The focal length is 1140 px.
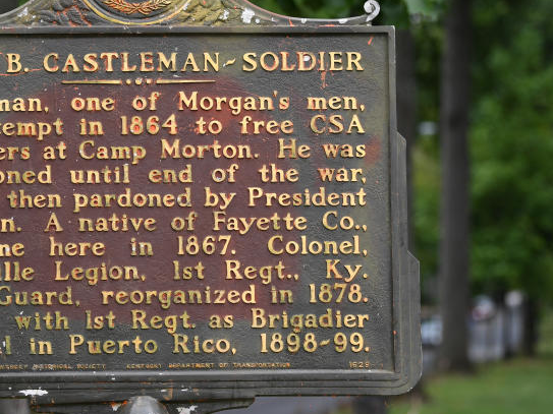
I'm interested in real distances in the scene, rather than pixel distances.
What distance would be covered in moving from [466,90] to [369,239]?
21701 millimetres

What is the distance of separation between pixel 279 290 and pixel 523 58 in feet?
100

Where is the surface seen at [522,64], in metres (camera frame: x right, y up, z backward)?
(7.43, 4.30, -34.44)

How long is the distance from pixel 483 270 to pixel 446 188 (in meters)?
7.90

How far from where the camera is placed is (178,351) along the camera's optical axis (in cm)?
509

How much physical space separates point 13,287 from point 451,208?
21867 mm

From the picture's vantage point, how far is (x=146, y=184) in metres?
5.20

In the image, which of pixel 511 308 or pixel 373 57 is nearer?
pixel 373 57

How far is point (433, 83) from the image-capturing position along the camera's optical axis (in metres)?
33.3

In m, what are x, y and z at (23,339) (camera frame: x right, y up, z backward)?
(-1.12, -0.59, -5.07)

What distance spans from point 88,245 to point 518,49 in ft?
101

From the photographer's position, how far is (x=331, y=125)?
525cm

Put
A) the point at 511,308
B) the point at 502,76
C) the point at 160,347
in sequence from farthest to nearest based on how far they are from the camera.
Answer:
the point at 511,308
the point at 502,76
the point at 160,347

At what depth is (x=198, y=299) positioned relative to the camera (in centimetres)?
512

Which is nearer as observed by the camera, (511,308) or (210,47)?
(210,47)

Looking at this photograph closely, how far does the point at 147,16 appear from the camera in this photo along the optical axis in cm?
529

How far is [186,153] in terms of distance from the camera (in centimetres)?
521

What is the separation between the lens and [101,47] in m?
5.28

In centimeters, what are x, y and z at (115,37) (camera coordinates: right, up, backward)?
(-75, 79, -527)

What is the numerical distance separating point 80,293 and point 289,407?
18.9 meters

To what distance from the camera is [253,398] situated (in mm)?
5098

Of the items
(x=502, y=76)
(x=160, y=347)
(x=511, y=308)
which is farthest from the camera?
(x=511, y=308)

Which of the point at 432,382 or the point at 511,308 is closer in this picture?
the point at 432,382
